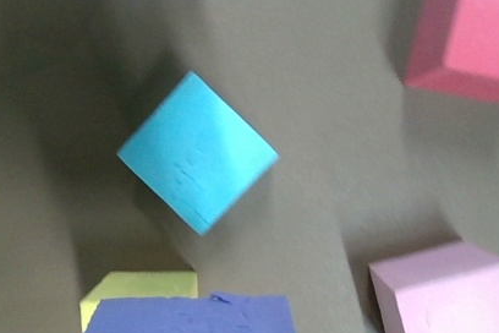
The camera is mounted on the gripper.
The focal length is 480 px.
Tell me the distance from the viewpoint to the light blue block seen at (x=193, y=152).
=> 244 mm.
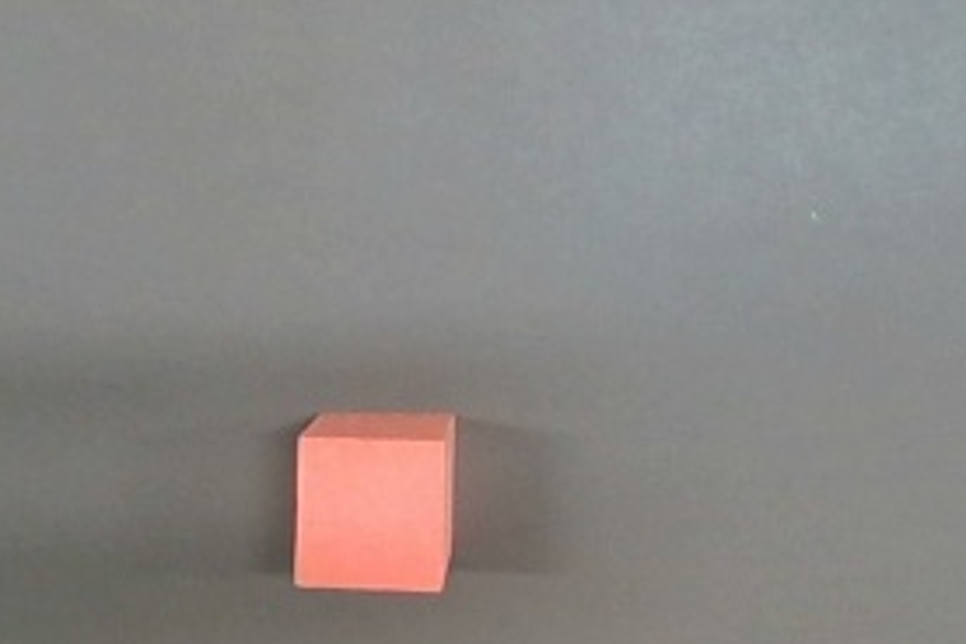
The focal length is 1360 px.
Tell me the distance from the viewpoint to the orange block seen at (x=369, y=470).
=> 537 mm.
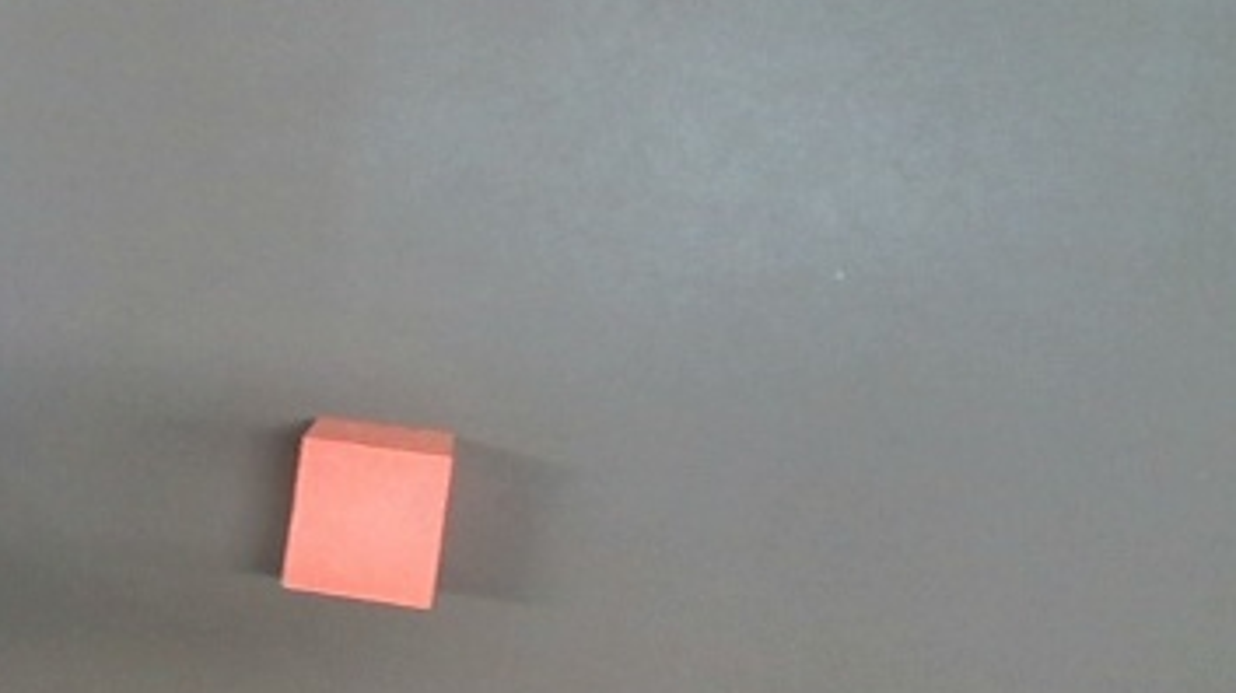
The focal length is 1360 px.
Tell me the distance from the viewpoint to the orange block seen at (x=369, y=481).
=> 529 mm.
